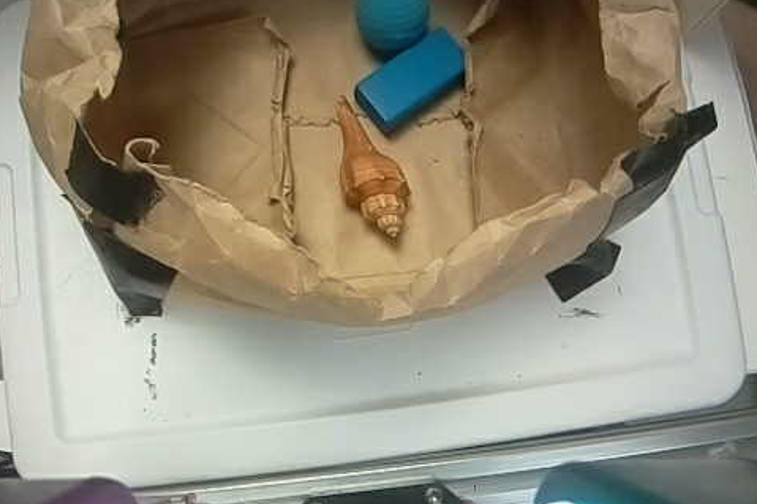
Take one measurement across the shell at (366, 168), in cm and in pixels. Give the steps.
Physical size ≈ 2.8 cm
Edges: (342, 188), (384, 155)
Size in the image = √((384 - 342)² + (188 - 155)²) = 53 px
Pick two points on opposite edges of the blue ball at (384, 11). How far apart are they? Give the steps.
Physical size ≈ 3.9 cm
Edges: (356, 11), (429, 11)
Size in the image = 429 - 356 = 73 px
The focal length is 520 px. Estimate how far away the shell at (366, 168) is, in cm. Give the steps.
Depth = focal length · physical size / size in the image = 520 · 2.8 / 53 = 27.5 cm
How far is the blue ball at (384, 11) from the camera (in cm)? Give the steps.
Depth = focal length · physical size / size in the image = 520 · 3.9 / 73 = 27.8 cm
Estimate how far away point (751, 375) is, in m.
0.284
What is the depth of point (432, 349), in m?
0.284
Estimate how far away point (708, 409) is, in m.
0.284
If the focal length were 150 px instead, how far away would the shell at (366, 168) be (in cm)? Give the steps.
Depth = focal length · physical size / size in the image = 150 · 2.8 / 53 = 7.9 cm
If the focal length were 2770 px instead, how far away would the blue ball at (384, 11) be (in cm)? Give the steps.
Depth = focal length · physical size / size in the image = 2770 · 3.9 / 73 = 148.0 cm
